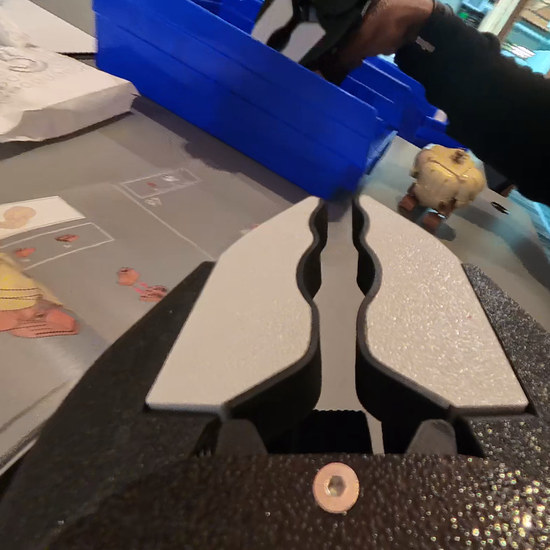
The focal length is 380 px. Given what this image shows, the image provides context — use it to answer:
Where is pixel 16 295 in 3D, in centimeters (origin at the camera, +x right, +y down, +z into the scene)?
(-8.5, 0.5, 14.9)

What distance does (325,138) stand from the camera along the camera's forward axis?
309 millimetres

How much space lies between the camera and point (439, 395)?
63 millimetres

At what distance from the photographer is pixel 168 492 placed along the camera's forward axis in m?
0.06

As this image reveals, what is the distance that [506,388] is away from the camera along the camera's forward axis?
62mm

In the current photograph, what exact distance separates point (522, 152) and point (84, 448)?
461mm

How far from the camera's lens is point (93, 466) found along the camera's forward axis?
0.210 ft

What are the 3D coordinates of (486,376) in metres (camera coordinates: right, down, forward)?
(0.039, 0.018, 0.064)

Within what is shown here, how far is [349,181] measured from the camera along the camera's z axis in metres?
0.32

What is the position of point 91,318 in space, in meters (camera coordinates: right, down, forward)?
(-0.076, 0.016, 0.186)

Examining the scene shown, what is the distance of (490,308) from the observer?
75 mm

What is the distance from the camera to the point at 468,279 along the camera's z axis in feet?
0.27

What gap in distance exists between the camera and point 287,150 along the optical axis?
0.34 meters
